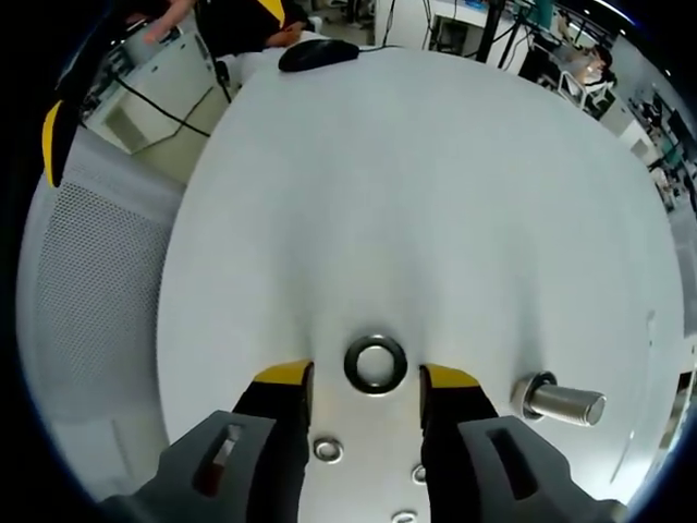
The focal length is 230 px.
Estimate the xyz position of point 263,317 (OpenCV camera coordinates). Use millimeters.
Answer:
(-58, 31, 133)

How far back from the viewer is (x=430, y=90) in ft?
0.638

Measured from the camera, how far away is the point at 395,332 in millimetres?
128

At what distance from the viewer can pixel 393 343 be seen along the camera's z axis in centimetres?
12.7

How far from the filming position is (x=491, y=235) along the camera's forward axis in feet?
0.471

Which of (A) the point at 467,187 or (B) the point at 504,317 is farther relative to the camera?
(A) the point at 467,187

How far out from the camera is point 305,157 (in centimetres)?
16.6

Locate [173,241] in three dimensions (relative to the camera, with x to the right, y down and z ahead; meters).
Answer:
(-0.156, -0.022, 0.151)

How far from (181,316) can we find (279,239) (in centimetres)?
9.8

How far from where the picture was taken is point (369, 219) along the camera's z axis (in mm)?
149

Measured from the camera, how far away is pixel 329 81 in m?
0.203

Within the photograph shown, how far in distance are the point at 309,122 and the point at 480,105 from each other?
0.194m

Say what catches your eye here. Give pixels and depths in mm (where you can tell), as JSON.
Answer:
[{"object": "bench", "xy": [382, 165], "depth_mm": 162}, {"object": "small washer", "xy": [327, 449], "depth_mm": 108}, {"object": "bolt", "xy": [561, 403]}, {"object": "large washer", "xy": [353, 364], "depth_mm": 124}]

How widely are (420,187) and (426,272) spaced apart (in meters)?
0.063

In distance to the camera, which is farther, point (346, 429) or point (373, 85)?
point (373, 85)

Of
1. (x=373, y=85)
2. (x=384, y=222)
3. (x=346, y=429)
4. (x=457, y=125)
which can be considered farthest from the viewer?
(x=373, y=85)

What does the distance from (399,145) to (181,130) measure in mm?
2124

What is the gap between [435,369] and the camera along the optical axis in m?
0.092
